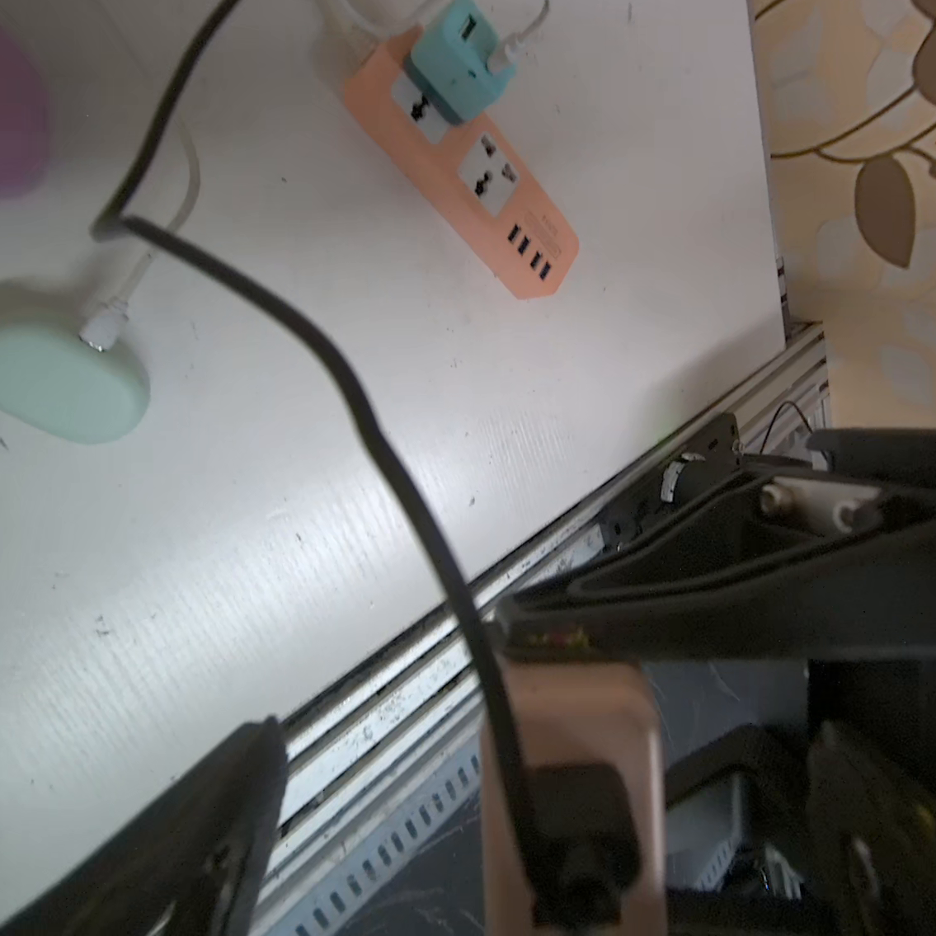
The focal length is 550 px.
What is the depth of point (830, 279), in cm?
64.5
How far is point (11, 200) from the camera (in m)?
0.23
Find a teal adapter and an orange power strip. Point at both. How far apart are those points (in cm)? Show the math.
Teal adapter: at (455, 62), depth ≈ 26.7 cm
Orange power strip: at (485, 204), depth ≈ 33.0 cm
Difference in the image plane ≈ 4.0 cm
Depth difference = 33.0 − 26.7 = 6.3 cm
Distance = √(difference in the image plane² + depth difference²) = √(4.0² + 6.3²) = 7.5 cm
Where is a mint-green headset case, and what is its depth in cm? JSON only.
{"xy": [57, 383], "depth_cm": 22.0}
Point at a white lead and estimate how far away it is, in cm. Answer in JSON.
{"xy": [135, 271], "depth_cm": 25.2}
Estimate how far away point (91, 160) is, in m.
0.24
